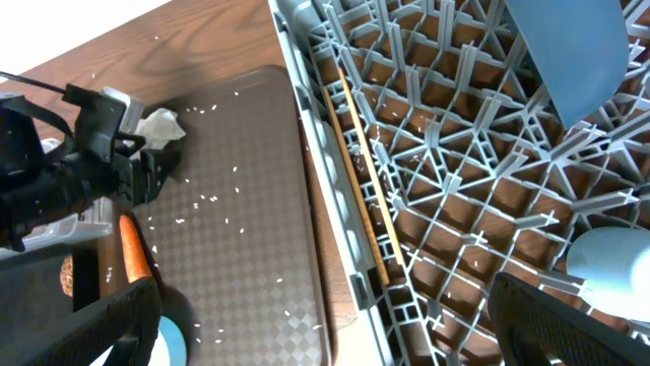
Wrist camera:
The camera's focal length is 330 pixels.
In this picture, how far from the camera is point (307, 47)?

16.5 in

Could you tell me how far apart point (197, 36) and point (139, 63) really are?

4.5 in

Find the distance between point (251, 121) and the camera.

17.7 in

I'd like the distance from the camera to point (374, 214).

14.5 in

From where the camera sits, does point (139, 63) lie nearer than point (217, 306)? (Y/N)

N

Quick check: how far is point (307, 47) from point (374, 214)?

8.9 in

